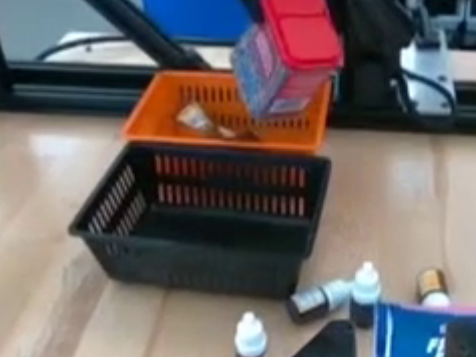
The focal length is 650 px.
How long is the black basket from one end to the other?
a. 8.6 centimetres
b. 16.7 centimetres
b.
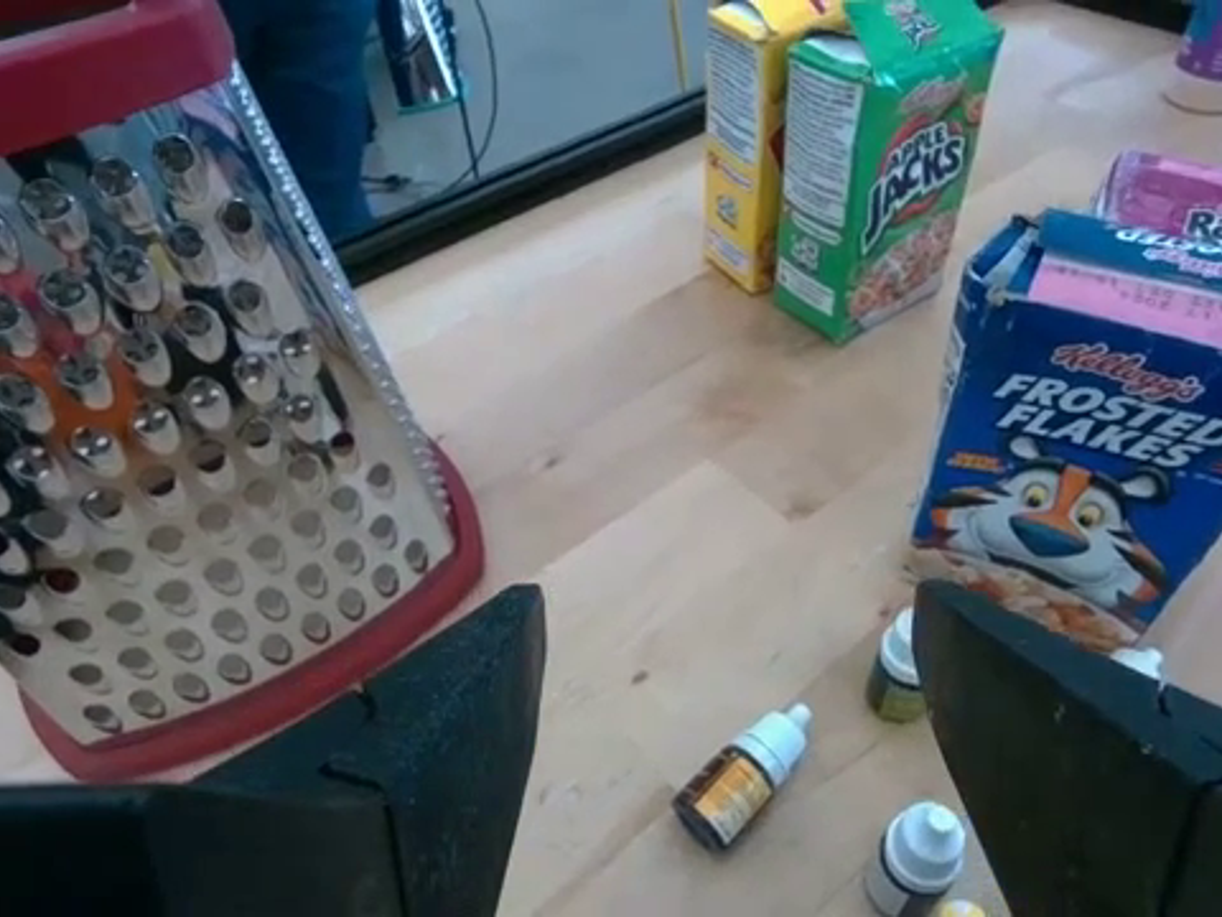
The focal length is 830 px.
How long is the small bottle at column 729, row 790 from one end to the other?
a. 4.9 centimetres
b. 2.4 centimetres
a.
